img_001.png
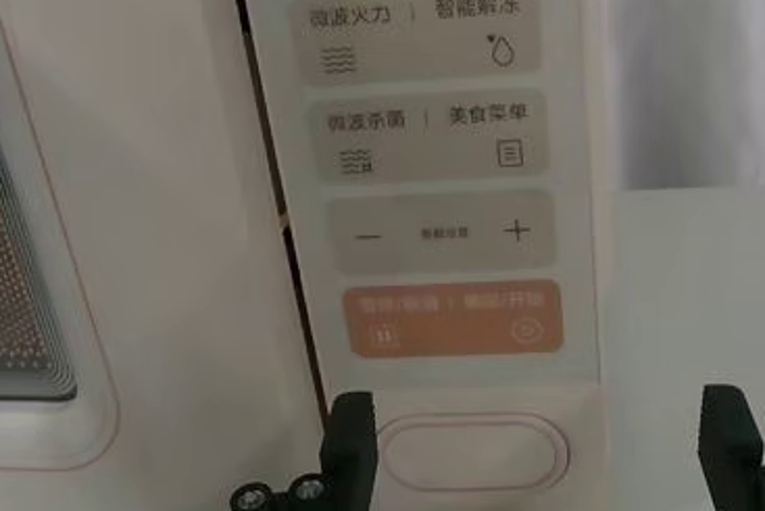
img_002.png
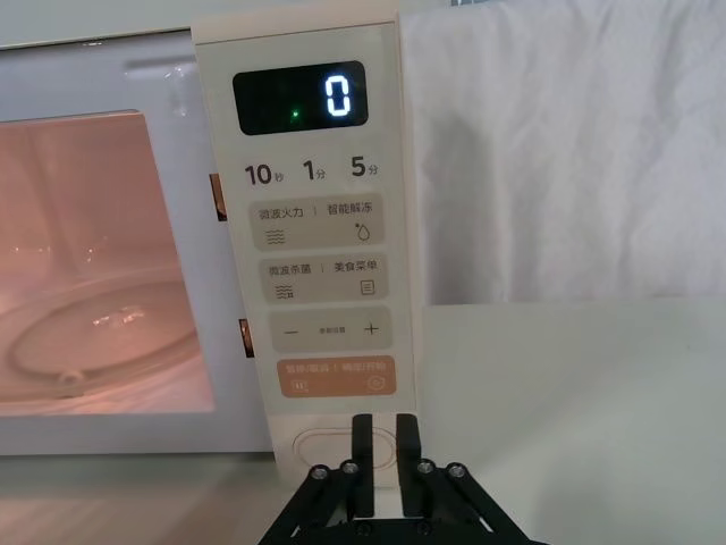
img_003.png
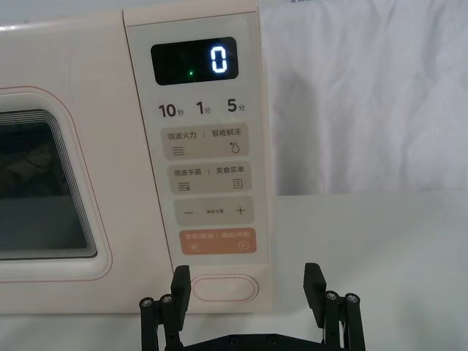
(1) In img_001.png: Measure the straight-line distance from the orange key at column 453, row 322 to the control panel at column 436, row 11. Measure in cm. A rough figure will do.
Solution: 9 centimetres.
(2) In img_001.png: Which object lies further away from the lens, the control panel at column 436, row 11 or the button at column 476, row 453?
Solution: The button.
